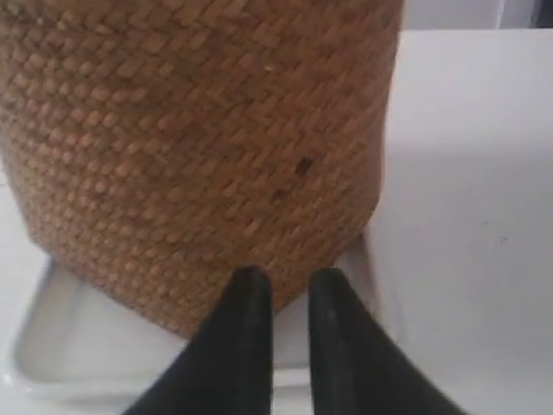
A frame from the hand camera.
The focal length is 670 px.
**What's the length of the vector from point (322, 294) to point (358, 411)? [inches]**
Looks like 1.3 inches.

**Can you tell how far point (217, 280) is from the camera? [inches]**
Approximately 11.6 inches.

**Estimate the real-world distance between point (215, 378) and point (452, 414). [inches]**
I get 1.1 inches.

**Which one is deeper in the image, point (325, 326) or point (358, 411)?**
Point (325, 326) is further.

